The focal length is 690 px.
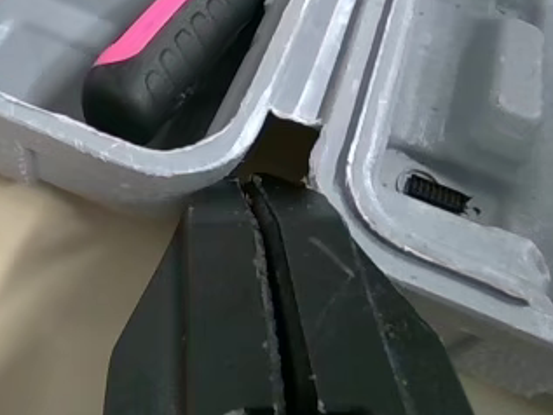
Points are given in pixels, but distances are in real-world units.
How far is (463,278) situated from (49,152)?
54mm

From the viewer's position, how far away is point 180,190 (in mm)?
89

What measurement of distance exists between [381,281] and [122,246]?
49 millimetres

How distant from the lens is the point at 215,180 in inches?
3.57

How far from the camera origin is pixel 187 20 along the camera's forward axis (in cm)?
10.2

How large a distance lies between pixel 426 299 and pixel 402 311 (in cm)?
1.9

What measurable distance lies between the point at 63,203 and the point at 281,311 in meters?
0.055

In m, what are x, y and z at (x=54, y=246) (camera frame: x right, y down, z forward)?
(-0.035, 0.006, 0.108)

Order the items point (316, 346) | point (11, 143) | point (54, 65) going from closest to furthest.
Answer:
point (316, 346)
point (11, 143)
point (54, 65)

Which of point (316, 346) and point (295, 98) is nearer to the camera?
point (316, 346)

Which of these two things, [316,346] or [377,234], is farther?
[377,234]

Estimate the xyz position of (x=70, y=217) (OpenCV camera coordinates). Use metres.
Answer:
(-0.033, 0.002, 0.110)

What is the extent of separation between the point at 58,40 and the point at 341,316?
7.1 cm

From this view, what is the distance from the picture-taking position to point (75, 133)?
3.28 inches

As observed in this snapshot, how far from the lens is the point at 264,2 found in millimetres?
115

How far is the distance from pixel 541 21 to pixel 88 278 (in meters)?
0.107

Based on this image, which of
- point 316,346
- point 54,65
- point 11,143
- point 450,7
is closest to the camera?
point 316,346

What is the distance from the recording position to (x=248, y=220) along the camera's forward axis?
83mm

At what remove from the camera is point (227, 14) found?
0.353ft

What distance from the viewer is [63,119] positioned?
0.274 ft

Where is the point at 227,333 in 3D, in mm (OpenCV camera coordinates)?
(-4, 11, 64)

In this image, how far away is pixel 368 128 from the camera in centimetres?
9.7

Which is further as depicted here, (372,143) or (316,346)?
(372,143)
